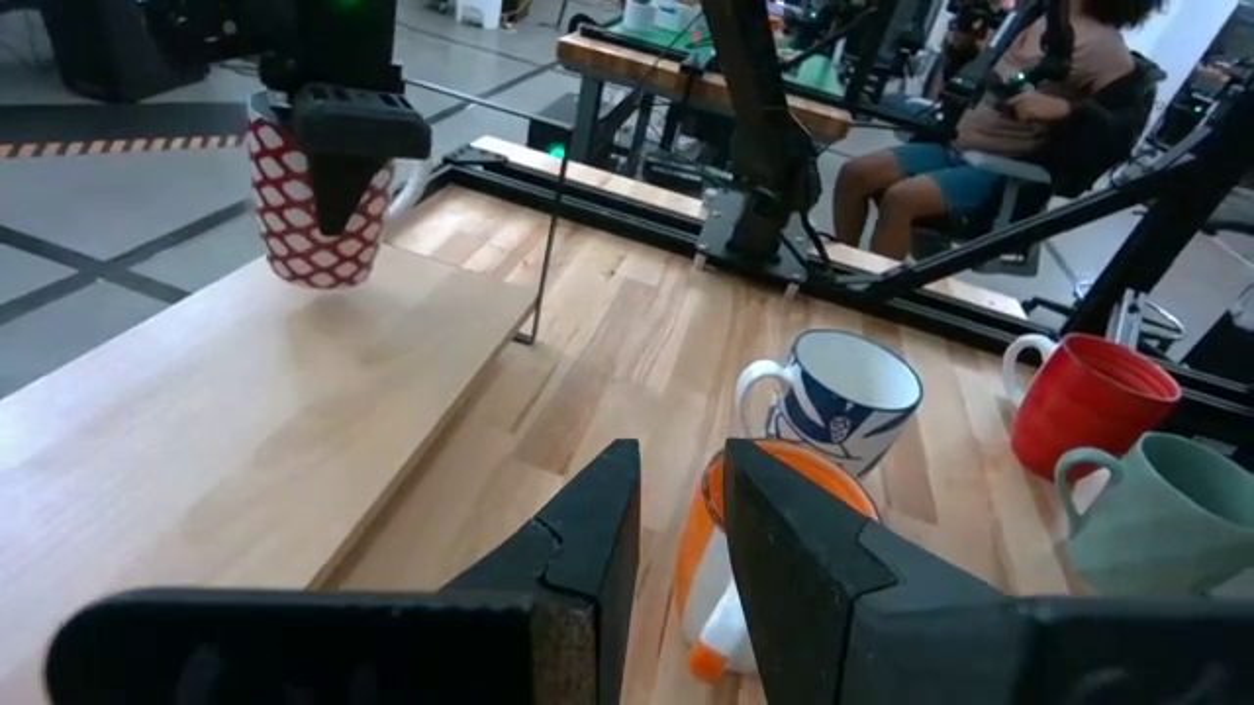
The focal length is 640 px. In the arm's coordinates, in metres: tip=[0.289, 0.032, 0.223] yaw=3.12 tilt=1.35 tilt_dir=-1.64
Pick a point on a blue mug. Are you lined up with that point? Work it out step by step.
Blue mug: at (825, 410)
Going straight down, the gripper lands: below the image
Offset right in the image ~ 0.136 m
Offset up in the image ~ 0.223 m
Image right, in the arm's axes = (cos(yaw), sin(yaw)) = (cos(3.12), sin(3.12)) = (-1.000, 0.022)
Image up, in the arm's axes = (-sin(yaw), cos(yaw)) = (-0.022, -1.000)
Move = offset right * image right + offset up * image up = 0.136 * (-1.000, 0.022) + 0.223 * (-0.022, -1.000) = (-0.141, -0.220) m
Goal = tip + move = (0.289, 0.032) + (-0.141, -0.220) = (0.148, -0.188) m
Distance to move = sqrt((-0.141)**2 + (-0.220)**2) = 0.261 m
Lined up (within 0.02 m)? 0.261 >= 0.02, so no
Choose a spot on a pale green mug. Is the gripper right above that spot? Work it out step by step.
Pale green mug: at (1160, 541)
Going straight down, the gripper lands: below the image
Offset right in the image ~ 0.366 m
Offset up in the image ~ 0.190 m
Image right, in the arm's axes = (cos(yaw), sin(yaw)) = (cos(3.12), sin(3.12)) = (-1.000, 0.022)
Image up, in the arm's axes = (-sin(yaw), cos(yaw)) = (-0.022, -1.000)
Move = offset right * image right + offset up * image up = 0.366 * (-1.000, 0.022) + 0.190 * (-0.022, -1.000) = (-0.370, -0.182) m
Goal = tip + move = (0.289, 0.032) + (-0.370, -0.182) = (-0.081, -0.150) m
Distance to move = sqrt((-0.370)**2 + (-0.182)**2) = 0.412 m
Lined up (within 0.02 m)? 0.412 >= 0.02, so no
